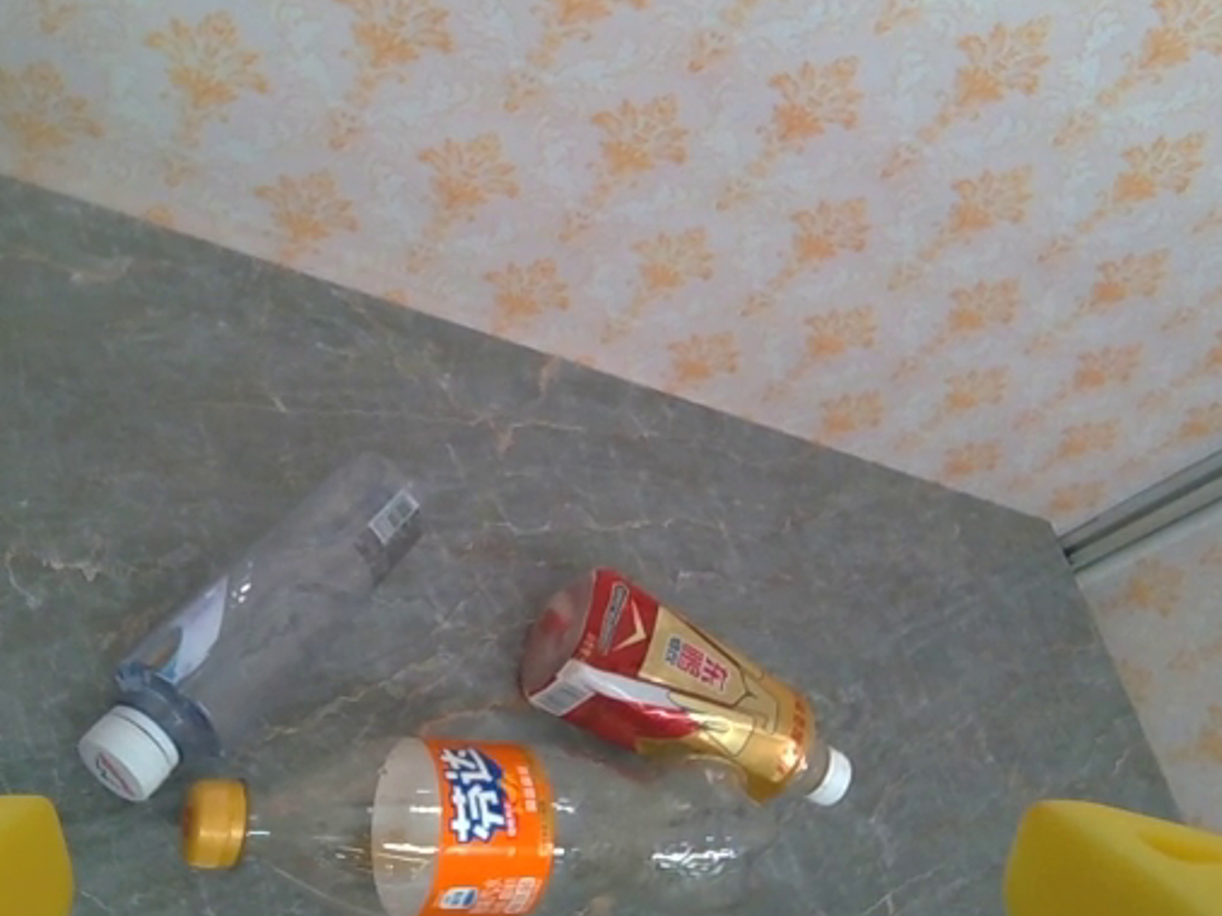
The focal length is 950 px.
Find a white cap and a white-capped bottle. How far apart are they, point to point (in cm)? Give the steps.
White cap: pixel (131, 755), depth ≈ 33.2 cm
White-capped bottle: pixel (215, 671), depth ≈ 35.7 cm
Offset across the image ≈ 3.4 cm
Depth offset = 35.7 - 33.2 = 2.5 cm
Total distance = √(offset across the image² + depth offset²) = √(3.4² + 2.5²) = 4.2 cm
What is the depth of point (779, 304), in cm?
62.4
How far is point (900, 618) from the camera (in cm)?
68.0
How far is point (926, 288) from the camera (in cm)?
62.1
